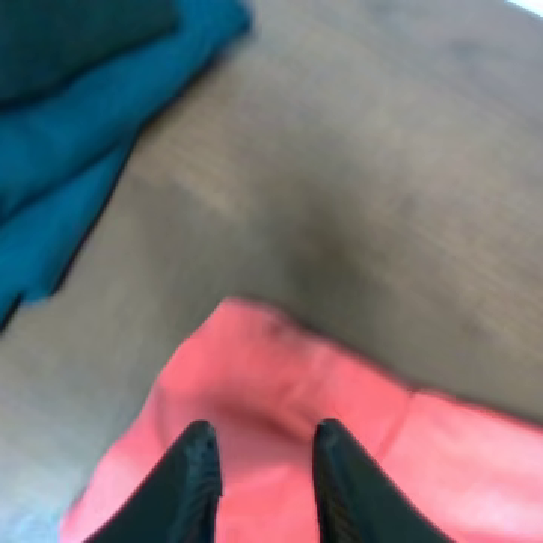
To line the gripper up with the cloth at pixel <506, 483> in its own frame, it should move 13.8 cm to the right and 16.0 cm down.
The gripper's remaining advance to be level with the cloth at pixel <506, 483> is 12.7 cm.
